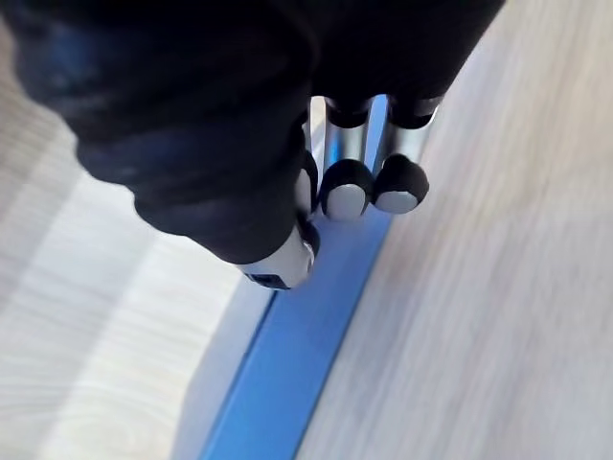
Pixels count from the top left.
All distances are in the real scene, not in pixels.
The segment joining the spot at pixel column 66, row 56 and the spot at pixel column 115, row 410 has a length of 36.7 centimeters.
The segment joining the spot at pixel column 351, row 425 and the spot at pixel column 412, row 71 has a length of 16.3 centimeters.
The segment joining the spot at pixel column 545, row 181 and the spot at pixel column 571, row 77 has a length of 5.6 centimeters.
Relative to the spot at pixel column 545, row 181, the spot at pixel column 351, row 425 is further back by 2.7 centimeters.
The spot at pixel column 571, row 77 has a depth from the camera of 13.4 centimeters.
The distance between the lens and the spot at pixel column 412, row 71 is 7.4 centimeters.
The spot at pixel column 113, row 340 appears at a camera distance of 30.3 centimeters.
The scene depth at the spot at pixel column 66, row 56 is 4.0 centimeters.
